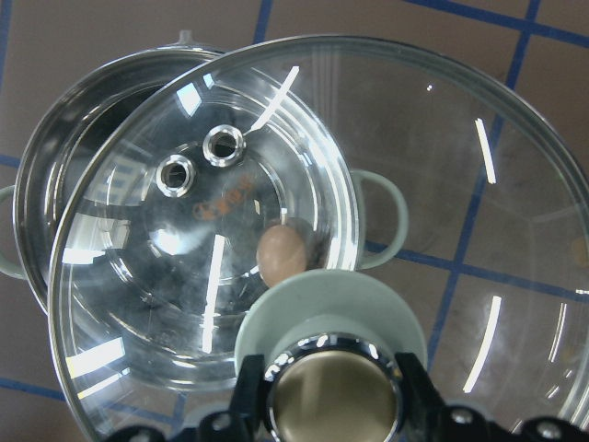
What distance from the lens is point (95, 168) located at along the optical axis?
184 mm

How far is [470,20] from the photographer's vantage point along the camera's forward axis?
1.317ft

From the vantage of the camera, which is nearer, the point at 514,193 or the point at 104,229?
the point at 104,229

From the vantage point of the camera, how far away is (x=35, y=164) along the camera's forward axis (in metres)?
0.31

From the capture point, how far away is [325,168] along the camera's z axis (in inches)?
10.41

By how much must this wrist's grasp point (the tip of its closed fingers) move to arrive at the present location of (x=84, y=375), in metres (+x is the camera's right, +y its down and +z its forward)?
(-0.110, 0.012, 0.036)

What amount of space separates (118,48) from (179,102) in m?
0.27

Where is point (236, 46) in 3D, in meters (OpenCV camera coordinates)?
(-0.060, -0.164, 0.407)

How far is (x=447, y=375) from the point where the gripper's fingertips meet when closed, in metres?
0.31

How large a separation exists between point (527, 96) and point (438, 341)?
10.25 inches

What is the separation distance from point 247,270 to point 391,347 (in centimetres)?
15.0

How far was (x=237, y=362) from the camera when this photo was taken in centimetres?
15.7

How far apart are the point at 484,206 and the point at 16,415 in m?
0.55

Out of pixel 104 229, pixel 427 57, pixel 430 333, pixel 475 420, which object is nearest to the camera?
pixel 475 420

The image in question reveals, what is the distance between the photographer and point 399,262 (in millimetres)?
434

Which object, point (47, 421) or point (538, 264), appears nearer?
point (538, 264)

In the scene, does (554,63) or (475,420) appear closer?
(475,420)

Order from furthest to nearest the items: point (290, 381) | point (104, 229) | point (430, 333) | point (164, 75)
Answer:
point (430, 333) → point (164, 75) → point (104, 229) → point (290, 381)

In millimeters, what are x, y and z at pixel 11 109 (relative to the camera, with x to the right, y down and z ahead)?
(-285, -108, 418)

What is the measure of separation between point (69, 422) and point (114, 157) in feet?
1.35

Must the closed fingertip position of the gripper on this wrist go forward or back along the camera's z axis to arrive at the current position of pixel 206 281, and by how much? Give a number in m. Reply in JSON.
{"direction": "forward", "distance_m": 0.108}

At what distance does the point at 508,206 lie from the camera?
15.72 inches

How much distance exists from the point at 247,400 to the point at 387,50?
0.15 m

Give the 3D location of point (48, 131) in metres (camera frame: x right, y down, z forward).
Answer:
(-0.182, -0.063, 0.306)

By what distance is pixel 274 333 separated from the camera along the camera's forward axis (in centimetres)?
15.5

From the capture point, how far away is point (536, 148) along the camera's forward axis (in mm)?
187

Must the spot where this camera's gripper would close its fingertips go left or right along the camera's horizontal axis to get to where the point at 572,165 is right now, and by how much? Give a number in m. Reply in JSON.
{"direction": "right", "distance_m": 0.107}
